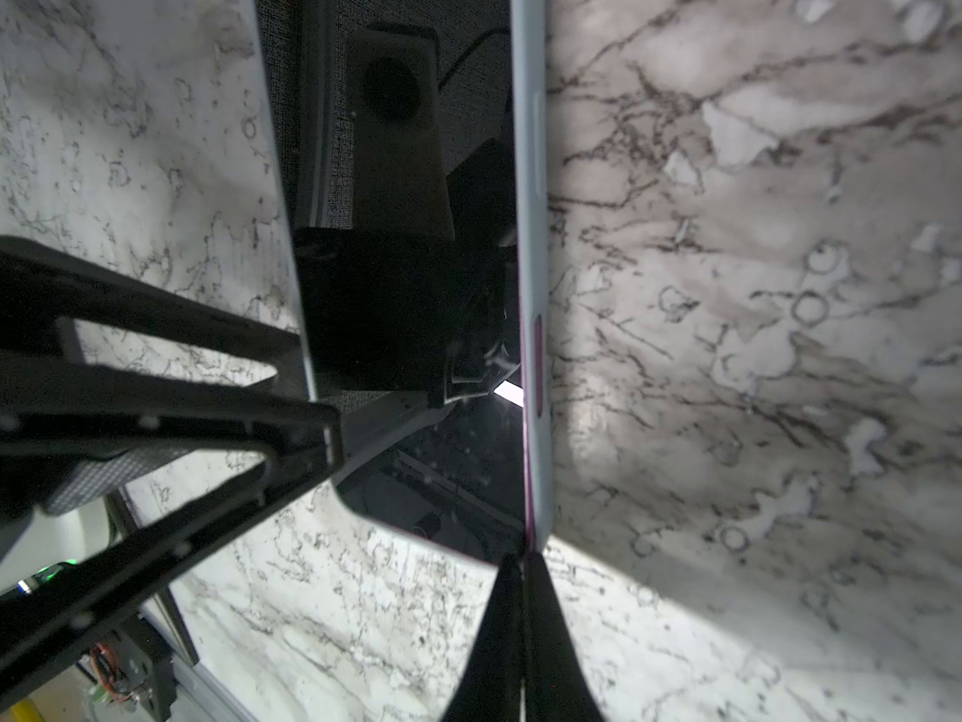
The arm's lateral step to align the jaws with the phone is 1 centimeter to the left.
